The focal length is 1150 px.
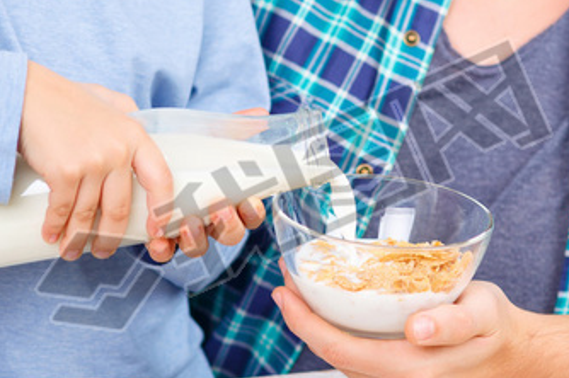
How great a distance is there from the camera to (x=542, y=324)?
1196 millimetres

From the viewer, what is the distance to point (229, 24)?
1.41m

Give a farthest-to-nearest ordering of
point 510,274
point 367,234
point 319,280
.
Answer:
1. point 510,274
2. point 367,234
3. point 319,280

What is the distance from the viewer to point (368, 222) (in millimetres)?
1219

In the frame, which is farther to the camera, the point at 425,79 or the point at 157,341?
the point at 425,79

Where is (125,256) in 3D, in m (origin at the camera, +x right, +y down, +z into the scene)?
(-0.18, 0.08, 1.30)

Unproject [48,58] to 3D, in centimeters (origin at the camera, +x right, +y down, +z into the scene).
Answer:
(-25, -14, 120)

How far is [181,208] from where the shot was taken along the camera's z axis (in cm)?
103

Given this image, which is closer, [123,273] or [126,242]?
[126,242]

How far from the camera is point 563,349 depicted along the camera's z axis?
1.14 meters

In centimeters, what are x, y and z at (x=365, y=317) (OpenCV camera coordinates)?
(7, 11, 102)

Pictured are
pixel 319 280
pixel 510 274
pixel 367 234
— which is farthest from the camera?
pixel 510 274

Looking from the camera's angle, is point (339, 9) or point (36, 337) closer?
point (36, 337)

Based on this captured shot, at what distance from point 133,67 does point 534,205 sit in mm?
599

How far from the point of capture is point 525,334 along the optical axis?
116 centimetres

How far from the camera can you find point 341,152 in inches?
62.7

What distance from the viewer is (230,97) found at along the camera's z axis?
4.49 ft

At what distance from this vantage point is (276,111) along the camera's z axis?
1563mm

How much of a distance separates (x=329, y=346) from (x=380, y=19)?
70 centimetres

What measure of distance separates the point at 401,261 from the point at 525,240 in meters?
0.59

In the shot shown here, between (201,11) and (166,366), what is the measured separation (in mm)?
419

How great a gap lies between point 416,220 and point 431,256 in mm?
188

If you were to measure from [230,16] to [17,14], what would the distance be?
315 millimetres
